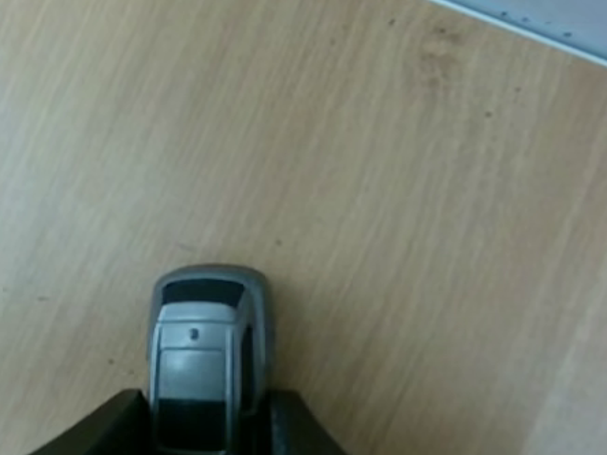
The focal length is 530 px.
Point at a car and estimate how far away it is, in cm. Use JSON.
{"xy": [212, 317], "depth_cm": 10.1}
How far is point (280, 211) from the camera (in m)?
0.12
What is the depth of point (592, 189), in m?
0.11
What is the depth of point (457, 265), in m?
0.11
